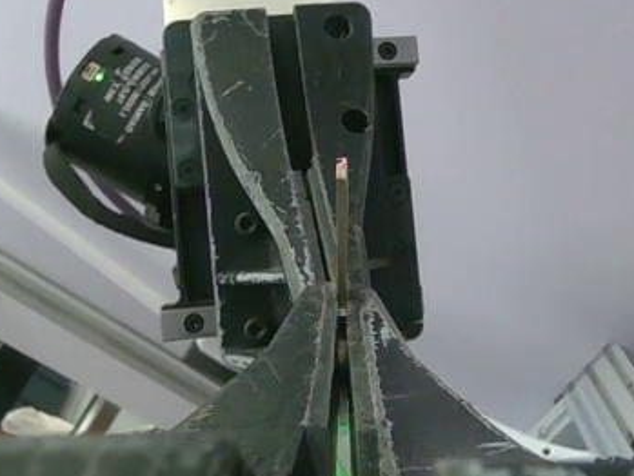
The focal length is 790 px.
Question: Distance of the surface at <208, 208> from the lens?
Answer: about 0.237 metres

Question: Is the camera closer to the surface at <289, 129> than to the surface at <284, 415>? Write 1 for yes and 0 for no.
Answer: 0

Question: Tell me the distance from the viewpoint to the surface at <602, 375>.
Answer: about 0.865 metres

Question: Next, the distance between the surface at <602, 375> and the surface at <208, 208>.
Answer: about 0.736 metres

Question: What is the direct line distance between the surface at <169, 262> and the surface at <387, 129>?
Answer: about 0.701 metres

